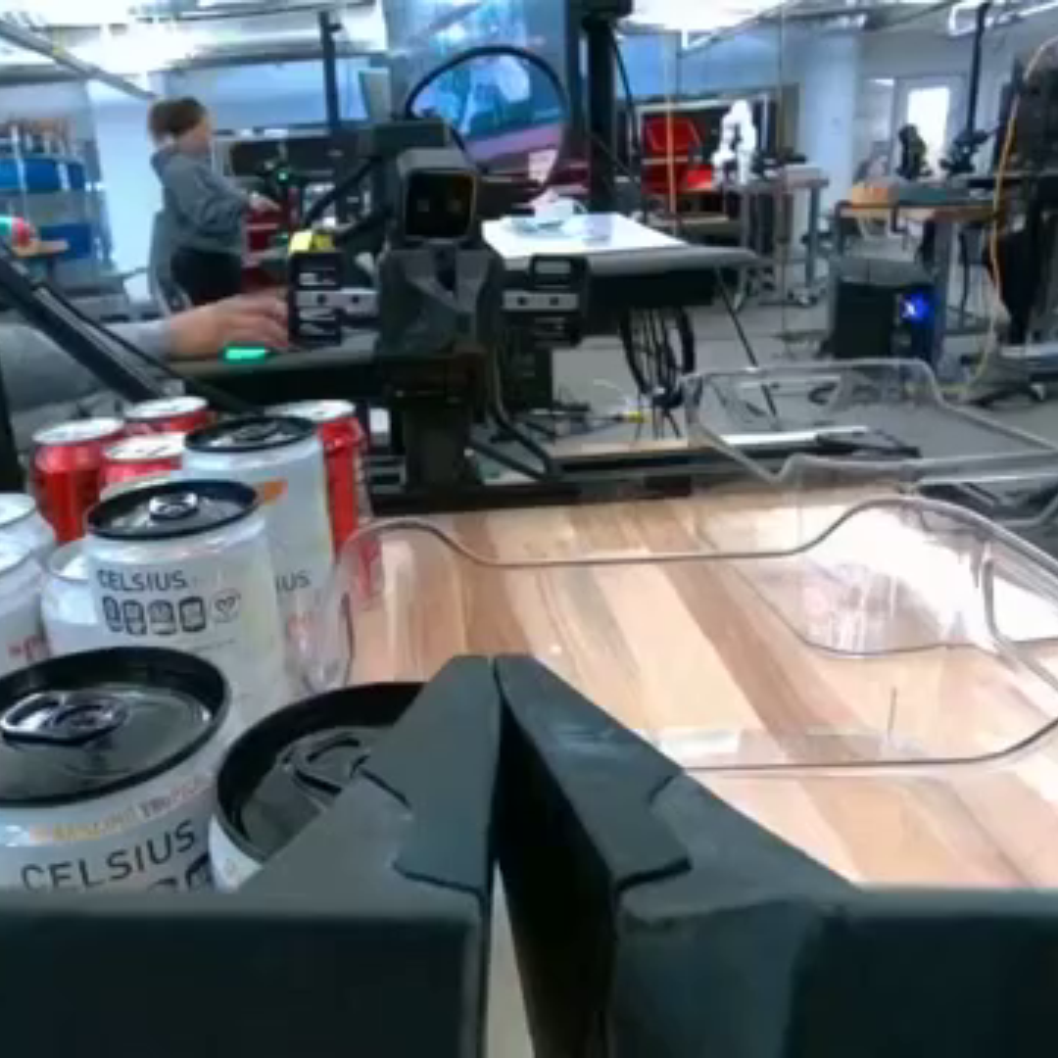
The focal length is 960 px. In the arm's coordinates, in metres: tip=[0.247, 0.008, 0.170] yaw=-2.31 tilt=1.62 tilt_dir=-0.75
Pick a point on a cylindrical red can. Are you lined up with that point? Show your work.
Cylindrical red can: at (142, 456)
Where the gripper would land if lowered vertically: below the picture
Offset right in the picture ≈ -0.148 m
Offset up in the picture ≈ 0.392 m
Picture right, in the arm's axes = (cos(yaw), sin(yaw)) = (cos(-2.31), sin(-2.31)) = (-0.674, -0.739)
Picture up, in the arm's axes = (-sin(yaw), cos(yaw)) = (0.739, -0.674)
Move = offset right · picture right + offset up · picture up = -0.148 · (-0.674, -0.739) + 0.392 · (0.739, -0.674) = (0.389, -0.155) m
Goal = tip + move = (0.247, 0.008) + (0.389, -0.155) = (0.636, -0.147) m
Length of the move = √(0.389² + (-0.155)²) = 0.419 m
Lined up (within 0.02 m)? 0.419 ≥ 0.02, so no
